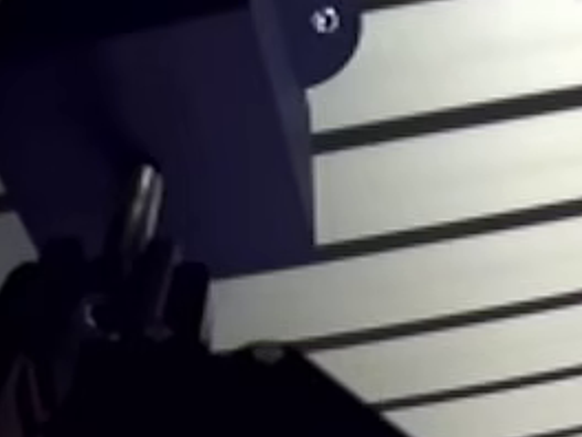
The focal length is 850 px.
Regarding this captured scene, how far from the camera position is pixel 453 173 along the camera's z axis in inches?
11.67

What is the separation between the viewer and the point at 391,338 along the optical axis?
354 millimetres

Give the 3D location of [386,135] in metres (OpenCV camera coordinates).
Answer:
(0.033, -0.028, 0.288)

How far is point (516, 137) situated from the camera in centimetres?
28.7

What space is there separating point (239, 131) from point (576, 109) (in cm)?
13.7

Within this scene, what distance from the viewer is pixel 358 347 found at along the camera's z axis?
355mm

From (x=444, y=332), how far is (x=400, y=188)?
0.081m

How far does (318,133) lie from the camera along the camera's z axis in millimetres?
289

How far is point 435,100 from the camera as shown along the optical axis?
276mm

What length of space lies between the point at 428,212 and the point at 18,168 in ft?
0.515

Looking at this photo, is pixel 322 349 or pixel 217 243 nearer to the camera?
pixel 217 243

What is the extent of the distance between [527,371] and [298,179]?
0.205m

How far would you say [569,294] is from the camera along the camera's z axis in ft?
1.125

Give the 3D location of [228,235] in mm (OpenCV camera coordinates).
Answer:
(-16, 4, 221)

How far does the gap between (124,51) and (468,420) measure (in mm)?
275

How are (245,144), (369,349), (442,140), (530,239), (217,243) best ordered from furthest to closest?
(369,349)
(530,239)
(442,140)
(217,243)
(245,144)

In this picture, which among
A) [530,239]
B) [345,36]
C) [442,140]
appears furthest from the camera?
[530,239]

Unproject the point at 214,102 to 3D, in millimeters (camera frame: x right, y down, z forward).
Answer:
(-18, -27, 195)

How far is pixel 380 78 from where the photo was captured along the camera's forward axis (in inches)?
10.69

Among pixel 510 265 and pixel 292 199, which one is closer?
pixel 292 199

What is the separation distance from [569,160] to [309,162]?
11.0cm

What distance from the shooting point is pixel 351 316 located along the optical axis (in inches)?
13.47

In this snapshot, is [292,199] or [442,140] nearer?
[292,199]
